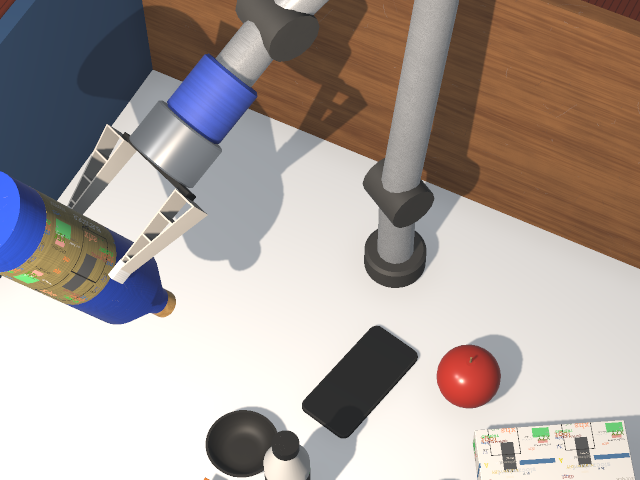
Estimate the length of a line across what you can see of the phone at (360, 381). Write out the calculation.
Real size ≈ 7.1 cm
Endpoints: (338, 362), (381, 400)
Size in pixels = √((381 - 338)² + (400 - 362)²) = 57 px
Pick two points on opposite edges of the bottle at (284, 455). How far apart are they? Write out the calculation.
Real size ≈ 4.6 cm
Endpoints: (265, 455), (307, 455)
Size in pixels = 307 - 265 = 42 px
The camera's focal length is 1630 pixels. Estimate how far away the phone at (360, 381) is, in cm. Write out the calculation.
Distance = focal length · real size / size in pixels = 1630 · 7.1 / 57 = 203.0 cm
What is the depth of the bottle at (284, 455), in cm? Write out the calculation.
Distance = focal length · real size / size in pixels = 1630 · 4.6 / 42 = 178.5 cm
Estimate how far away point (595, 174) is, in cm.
193.5
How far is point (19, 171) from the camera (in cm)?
197.8
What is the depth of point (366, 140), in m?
2.111
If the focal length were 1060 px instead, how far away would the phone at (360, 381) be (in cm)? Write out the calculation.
Distance = focal length · real size / size in pixels = 1060 · 7.1 / 57 = 132.0 cm
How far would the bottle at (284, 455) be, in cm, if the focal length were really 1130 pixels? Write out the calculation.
Distance = focal length · real size / size in pixels = 1130 · 4.6 / 42 = 123.8 cm
